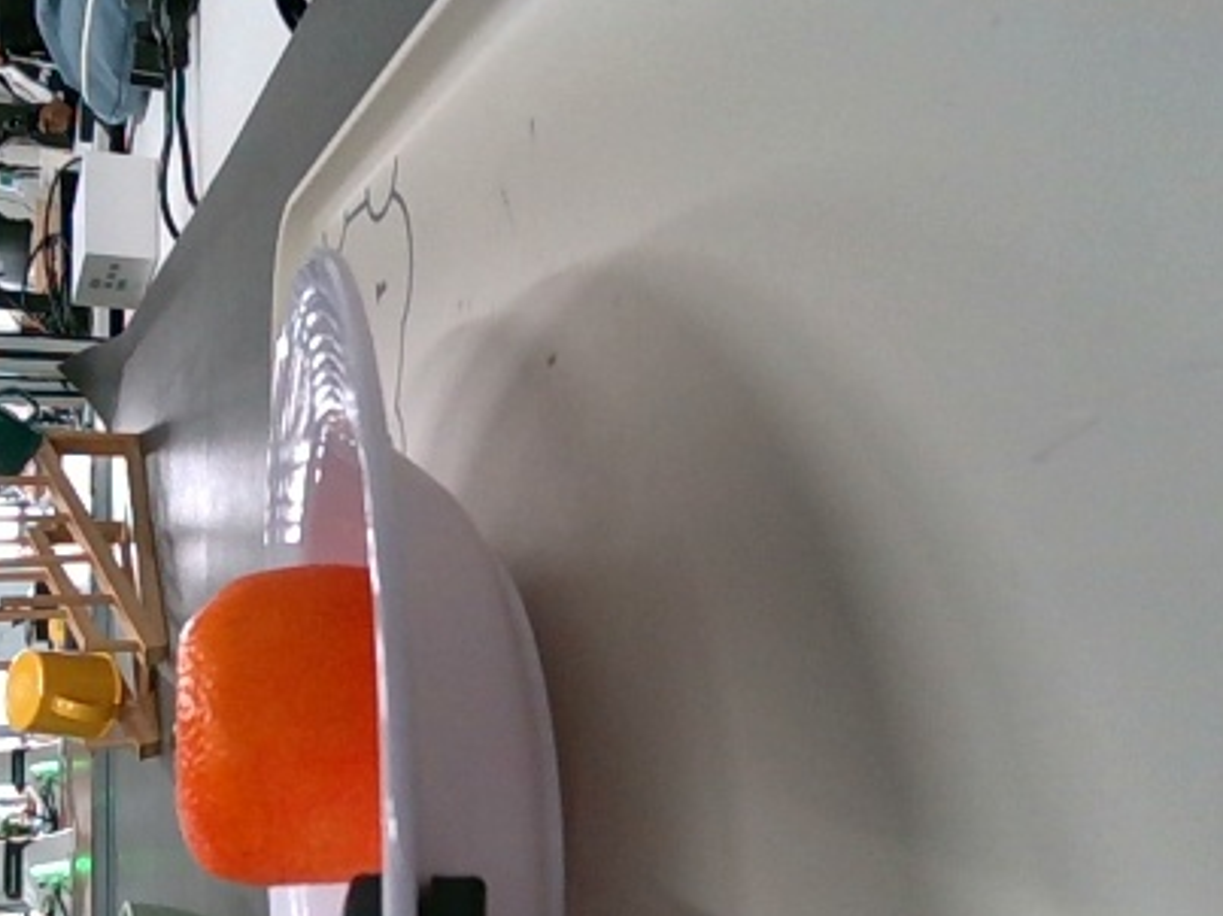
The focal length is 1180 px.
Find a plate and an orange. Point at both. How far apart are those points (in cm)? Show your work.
Plate: at (471, 799), depth: about 16.2 cm
Orange: at (274, 711), depth: about 21.0 cm
Gap in the image plane: about 3.6 cm
Depth gap = 21.0 - 16.2 = 4.8 cm
Total distance = sqrt(gap in the image plane^2 + depth gap^2) = sqrt(3.6^2 + 4.8^2) = 6.0 cm
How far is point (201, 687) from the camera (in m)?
0.218
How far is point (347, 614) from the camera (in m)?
0.220
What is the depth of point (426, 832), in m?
0.154
